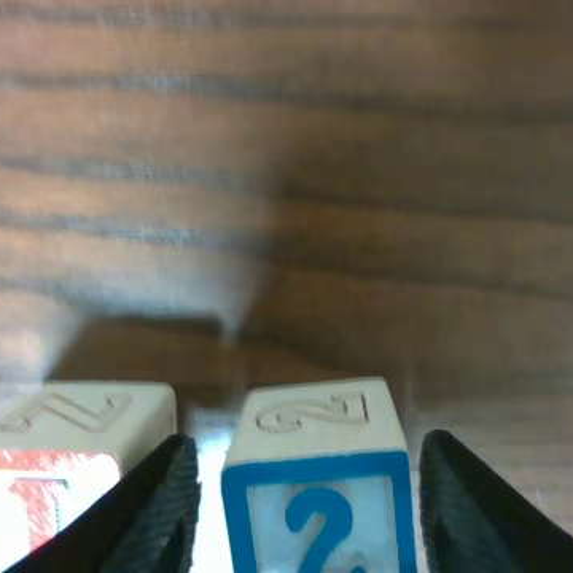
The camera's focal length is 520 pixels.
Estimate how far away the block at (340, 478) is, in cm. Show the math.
Real size ≈ 2.8 cm
Opposite edges: (222, 487), (407, 473)
Size in the image = √((407 - 222)² + (487 - 473)²) = 186 px
Distance from the camera = focal length · real size / size in the image = 520 · 2.8 / 186 = 7.8 cm
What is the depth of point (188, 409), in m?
0.110
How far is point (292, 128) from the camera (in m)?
0.100
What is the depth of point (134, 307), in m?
0.107
